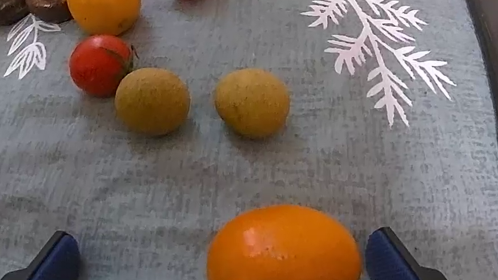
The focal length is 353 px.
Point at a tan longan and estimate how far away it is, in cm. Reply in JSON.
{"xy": [153, 101], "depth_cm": 12.4}
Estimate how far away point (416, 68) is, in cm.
15.0
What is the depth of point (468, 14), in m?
0.177
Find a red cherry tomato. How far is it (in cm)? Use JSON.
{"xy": [101, 64], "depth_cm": 13.6}
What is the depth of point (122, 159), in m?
0.129
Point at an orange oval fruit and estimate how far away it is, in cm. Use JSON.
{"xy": [283, 269], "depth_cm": 7.6}
